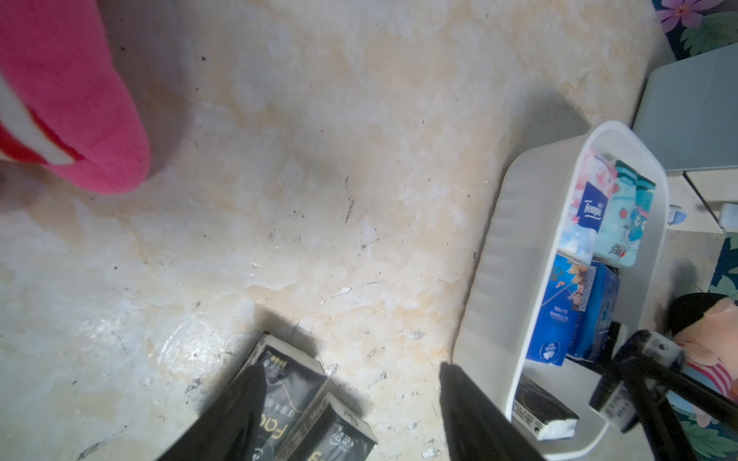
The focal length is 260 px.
range to the spot at pixel (529, 274):
7.1 inches
farther from viewpoint the spot at pixel (354, 390) vs the spot at pixel (109, 253):
The spot at pixel (354, 390)
farther item, the spot at pixel (91, 128) vs the spot at pixel (412, 187):
The spot at pixel (412, 187)
Euclidean the spot at pixel (91, 128)–the spot at pixel (529, 274):
9.3 inches
3D dist the spot at pixel (586, 185) to the spot at pixel (109, 253):
11.7 inches
viewer distance to the spot at pixel (586, 185):
7.2 inches
